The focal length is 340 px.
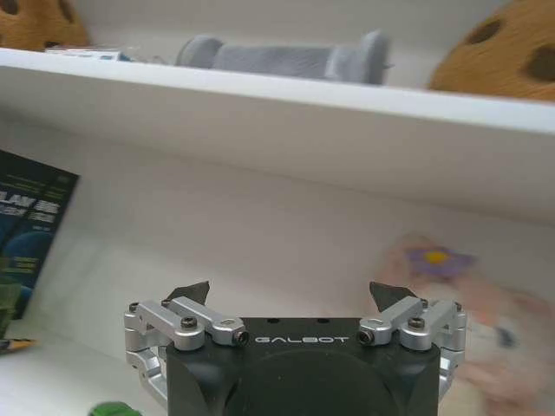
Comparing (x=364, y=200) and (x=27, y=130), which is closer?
(x=364, y=200)

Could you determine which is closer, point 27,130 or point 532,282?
point 532,282

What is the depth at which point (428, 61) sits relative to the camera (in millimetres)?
453

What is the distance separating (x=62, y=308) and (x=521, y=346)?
660mm

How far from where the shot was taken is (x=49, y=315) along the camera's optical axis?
1.944ft

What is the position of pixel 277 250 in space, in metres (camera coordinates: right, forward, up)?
(0.007, 0.494, -0.059)

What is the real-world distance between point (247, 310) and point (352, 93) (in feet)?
1.171

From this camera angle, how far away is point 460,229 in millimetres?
425

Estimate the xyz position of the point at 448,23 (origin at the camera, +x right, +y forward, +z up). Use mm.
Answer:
(231, 442, 246)

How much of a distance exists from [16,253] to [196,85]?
495 mm

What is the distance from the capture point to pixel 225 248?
0.519 meters

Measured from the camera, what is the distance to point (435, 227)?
0.434m

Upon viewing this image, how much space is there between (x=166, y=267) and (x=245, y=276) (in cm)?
13.7

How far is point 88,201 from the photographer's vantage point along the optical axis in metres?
0.612

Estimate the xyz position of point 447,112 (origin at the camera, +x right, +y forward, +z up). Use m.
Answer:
(0.106, 0.204, 0.060)

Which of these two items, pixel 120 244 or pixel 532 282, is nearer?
pixel 532 282

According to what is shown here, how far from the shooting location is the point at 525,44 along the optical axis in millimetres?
290

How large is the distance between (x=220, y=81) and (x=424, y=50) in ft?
1.103

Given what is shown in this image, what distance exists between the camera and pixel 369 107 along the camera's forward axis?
0.727 ft

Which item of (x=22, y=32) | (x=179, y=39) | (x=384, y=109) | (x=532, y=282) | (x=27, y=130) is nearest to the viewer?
(x=384, y=109)

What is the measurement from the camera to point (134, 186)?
58.4cm

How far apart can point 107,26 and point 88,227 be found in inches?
15.02

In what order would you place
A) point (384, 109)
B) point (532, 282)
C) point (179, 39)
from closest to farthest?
1. point (384, 109)
2. point (532, 282)
3. point (179, 39)
